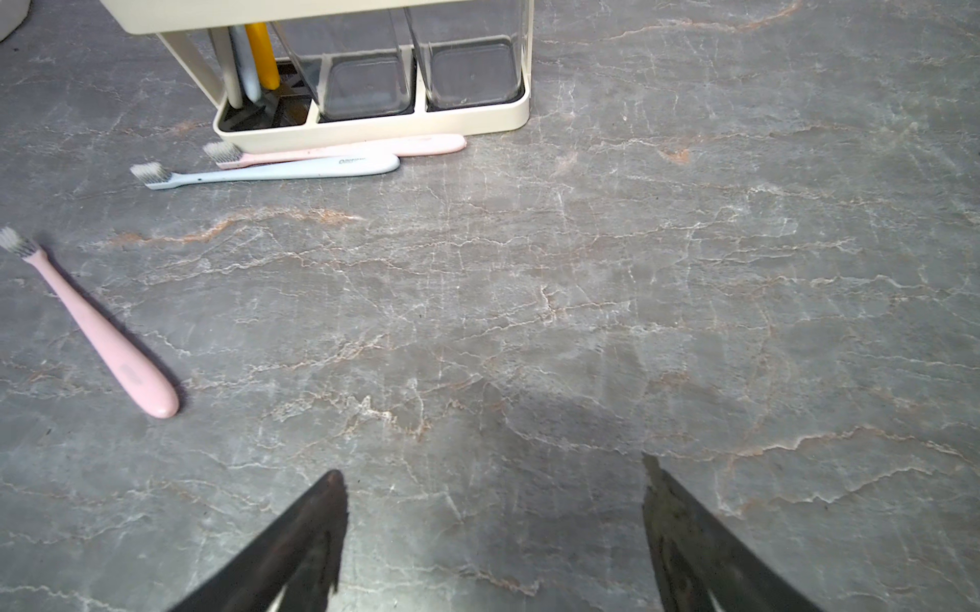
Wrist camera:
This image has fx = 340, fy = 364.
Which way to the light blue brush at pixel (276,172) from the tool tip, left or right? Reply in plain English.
Horizontally, the light blue brush at pixel (276,172) is offset from the gripper to the left.

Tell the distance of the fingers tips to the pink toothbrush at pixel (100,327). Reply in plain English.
The gap from the gripper tips to the pink toothbrush at pixel (100,327) is around 10.1 inches.

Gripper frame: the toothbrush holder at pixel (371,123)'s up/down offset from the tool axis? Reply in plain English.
To bring the jaws onto the toothbrush holder at pixel (371,123) vertically in the wrist view, the gripper should travel 3.2 inches up.

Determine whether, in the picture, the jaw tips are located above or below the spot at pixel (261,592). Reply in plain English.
The jaw tips appear above the spot at pixel (261,592) in the picture.

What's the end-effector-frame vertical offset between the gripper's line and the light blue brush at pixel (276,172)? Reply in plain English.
In the eye-in-hand camera, the up/down gap between the gripper's aim and the light blue brush at pixel (276,172) is 2.1 inches up.

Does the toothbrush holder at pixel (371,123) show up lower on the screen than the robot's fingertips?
No.

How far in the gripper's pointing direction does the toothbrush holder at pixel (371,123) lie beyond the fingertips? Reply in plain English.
The remaining forward travel before the fingers are even with the toothbrush holder at pixel (371,123) is 8.1 inches.

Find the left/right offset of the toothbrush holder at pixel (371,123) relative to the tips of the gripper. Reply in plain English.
I need to move sideways to line up with the toothbrush holder at pixel (371,123), and the move is 3.5 inches left.

